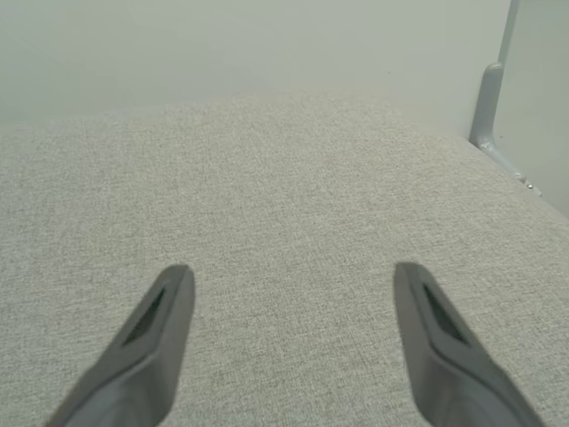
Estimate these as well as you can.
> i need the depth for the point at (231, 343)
Roughly 23.2 centimetres from the viewpoint.
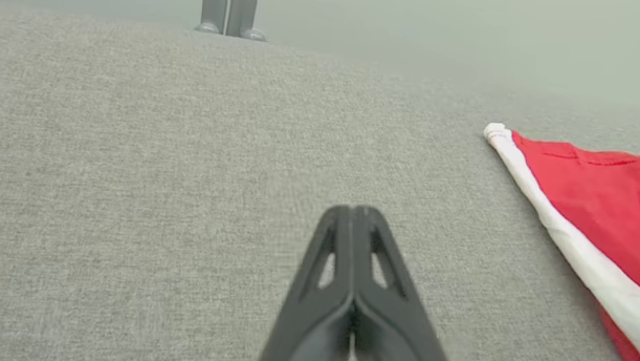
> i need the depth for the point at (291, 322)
Roughly 7.5 centimetres from the viewpoint.
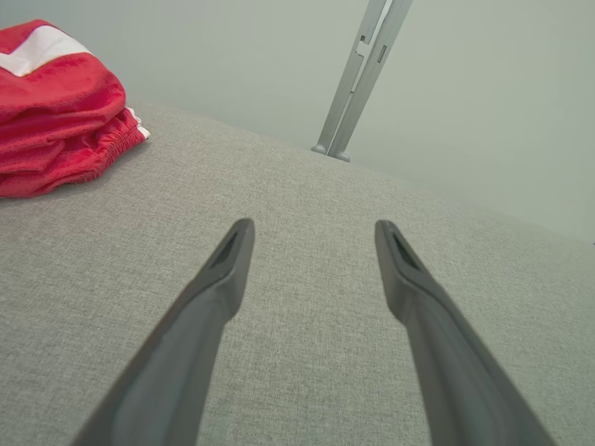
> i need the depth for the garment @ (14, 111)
Roughly 19.2 centimetres from the viewpoint.
